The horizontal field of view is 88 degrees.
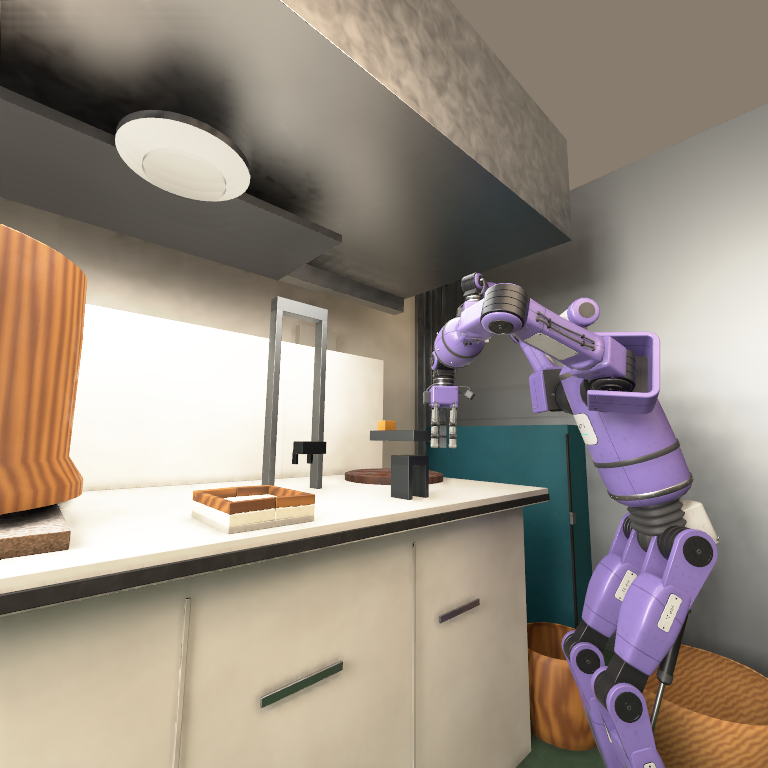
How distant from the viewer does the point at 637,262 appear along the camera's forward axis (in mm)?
2190

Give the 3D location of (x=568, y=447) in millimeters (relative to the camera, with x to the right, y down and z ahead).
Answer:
(1000, 344, 2131)

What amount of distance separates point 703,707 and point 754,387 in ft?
4.414

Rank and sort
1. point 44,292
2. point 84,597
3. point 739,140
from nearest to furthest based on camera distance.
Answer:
point 84,597 < point 44,292 < point 739,140

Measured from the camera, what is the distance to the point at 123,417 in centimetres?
136.8

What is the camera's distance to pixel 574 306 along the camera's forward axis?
1074 mm

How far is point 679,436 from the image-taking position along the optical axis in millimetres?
1971

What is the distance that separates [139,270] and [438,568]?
1.740 metres

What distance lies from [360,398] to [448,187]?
1.120m

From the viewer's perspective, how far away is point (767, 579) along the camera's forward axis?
169.4cm

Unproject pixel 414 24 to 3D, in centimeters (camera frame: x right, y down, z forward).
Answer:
(8.1, -95.8, 104.8)

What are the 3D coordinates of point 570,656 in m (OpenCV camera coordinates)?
(0.552, 0.807, 1.164)

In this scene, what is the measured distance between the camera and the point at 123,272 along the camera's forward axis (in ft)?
5.618

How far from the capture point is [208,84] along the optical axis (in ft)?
3.101

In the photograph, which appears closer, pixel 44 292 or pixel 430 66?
pixel 44 292

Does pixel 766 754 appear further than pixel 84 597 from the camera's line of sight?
Yes

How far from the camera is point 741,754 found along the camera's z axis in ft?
3.807

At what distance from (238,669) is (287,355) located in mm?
1271

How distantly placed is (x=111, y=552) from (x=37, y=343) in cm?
40.8

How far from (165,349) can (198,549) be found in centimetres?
104.2

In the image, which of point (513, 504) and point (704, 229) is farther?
point (704, 229)

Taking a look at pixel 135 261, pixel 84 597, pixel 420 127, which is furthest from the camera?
pixel 135 261

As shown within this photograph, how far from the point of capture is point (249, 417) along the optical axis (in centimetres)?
167.3
